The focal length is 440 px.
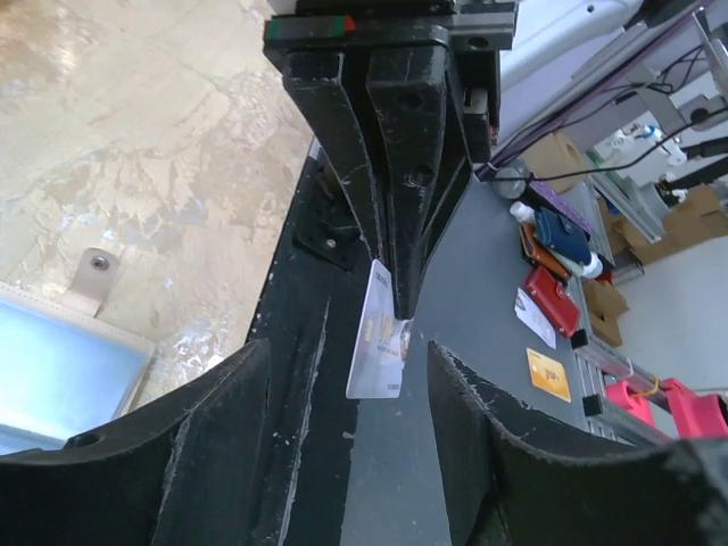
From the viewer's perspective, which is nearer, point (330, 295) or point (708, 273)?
point (330, 295)

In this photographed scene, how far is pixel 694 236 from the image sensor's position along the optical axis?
248.5 centimetres

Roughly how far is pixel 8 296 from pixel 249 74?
35.2 centimetres

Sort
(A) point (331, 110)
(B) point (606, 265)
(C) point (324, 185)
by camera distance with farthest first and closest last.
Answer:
1. (B) point (606, 265)
2. (C) point (324, 185)
3. (A) point (331, 110)

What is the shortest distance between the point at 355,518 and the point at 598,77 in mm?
644

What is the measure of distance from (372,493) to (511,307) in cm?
36.6

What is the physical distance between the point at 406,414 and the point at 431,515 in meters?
0.088

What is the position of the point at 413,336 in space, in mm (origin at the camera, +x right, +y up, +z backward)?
(45, -63, -473)

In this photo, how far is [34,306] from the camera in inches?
10.47

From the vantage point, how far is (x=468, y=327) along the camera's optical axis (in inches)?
21.49

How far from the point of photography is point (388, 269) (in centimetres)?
19.6

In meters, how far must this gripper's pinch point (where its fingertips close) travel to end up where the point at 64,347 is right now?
0.202

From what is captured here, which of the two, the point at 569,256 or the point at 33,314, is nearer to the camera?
the point at 33,314

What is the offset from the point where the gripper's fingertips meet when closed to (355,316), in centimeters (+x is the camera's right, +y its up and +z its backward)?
(-0.7, -1.4, -28.3)

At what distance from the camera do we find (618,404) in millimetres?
662

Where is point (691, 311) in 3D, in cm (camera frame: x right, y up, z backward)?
(173.2, -18.6, -237.5)

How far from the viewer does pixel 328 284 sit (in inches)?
16.86

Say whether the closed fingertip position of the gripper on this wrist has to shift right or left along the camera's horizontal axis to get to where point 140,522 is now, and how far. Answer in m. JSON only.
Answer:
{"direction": "left", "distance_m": 0.024}

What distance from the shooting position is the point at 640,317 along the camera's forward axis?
8.427 ft

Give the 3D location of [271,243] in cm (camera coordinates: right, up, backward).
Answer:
(-9.3, 3.1, -41.5)

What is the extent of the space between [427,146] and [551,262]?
0.638m

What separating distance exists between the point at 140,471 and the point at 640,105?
87.9 cm

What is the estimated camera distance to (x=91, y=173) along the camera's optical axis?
13.04 inches

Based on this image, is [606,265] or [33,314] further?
[606,265]

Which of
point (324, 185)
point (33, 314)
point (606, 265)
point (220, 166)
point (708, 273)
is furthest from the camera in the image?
point (708, 273)

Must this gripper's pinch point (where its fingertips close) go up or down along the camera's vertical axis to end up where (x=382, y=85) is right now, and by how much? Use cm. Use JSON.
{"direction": "up", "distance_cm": 8.1}

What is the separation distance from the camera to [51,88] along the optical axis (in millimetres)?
340
